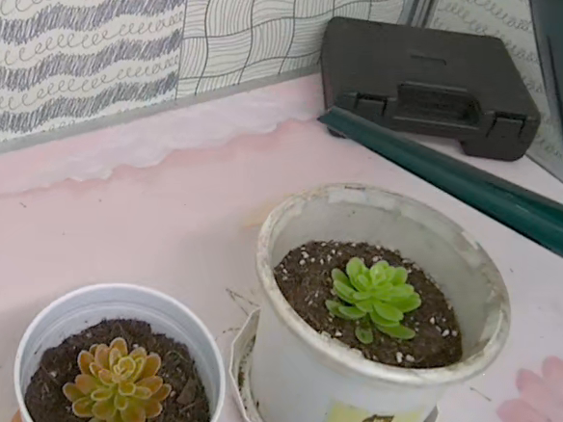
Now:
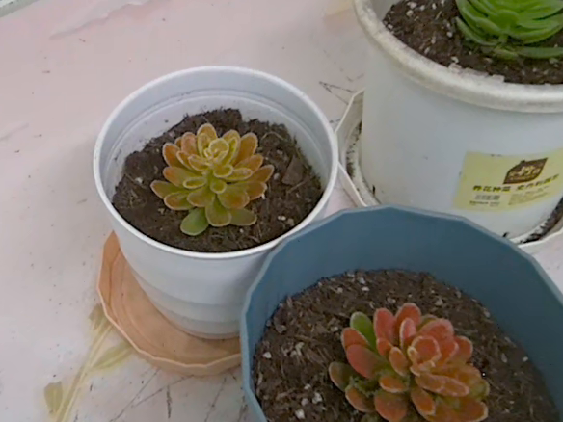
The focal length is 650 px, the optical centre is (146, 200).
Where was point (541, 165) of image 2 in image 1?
[389, 420]
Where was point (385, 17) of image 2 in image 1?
[279, 268]
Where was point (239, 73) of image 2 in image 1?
[153, 294]
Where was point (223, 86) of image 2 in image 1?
[138, 301]
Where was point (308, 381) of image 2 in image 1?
out of view
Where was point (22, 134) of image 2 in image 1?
out of view
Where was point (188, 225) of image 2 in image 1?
out of view
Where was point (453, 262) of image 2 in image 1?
out of view
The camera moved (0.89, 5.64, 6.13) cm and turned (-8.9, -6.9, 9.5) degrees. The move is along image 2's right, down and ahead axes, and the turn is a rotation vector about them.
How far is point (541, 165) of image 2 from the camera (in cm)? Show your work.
Same point in image 1: (389, 420)
Lens distortion: small, but non-square pixels can throw off triangulation
Estimated depth ≈ 36.1 cm
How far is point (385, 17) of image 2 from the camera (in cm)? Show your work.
Same point in image 1: (279, 268)
Lens distortion: small, but non-square pixels can throw off triangulation
Estimated depth ≈ 41.8 cm
